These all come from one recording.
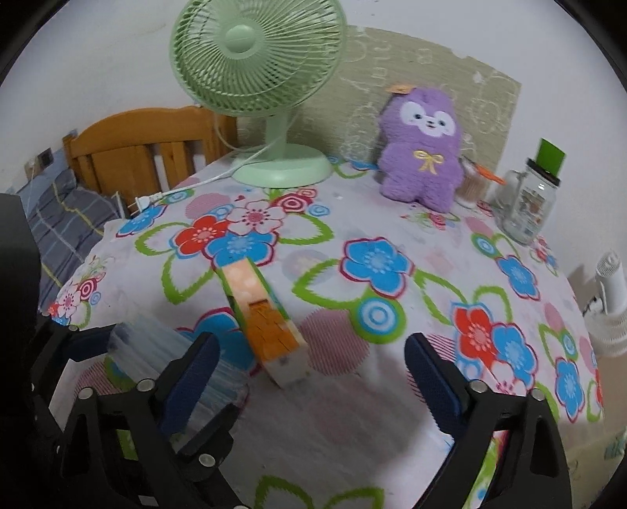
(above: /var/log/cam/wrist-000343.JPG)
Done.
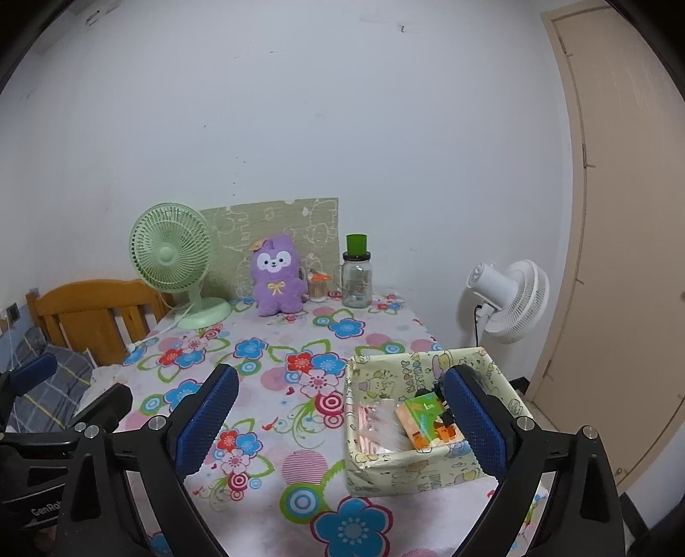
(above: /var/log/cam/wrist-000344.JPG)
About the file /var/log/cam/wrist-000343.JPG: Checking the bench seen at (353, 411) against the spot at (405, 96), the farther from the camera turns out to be the spot at (405, 96).
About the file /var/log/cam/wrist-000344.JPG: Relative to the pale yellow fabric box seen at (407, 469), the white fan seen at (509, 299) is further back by 506mm.
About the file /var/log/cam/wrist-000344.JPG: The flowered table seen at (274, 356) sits 504mm from the camera.
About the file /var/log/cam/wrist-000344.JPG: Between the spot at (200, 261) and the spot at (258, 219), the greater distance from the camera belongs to the spot at (258, 219).
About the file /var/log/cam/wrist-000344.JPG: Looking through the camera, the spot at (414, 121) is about 660mm away.
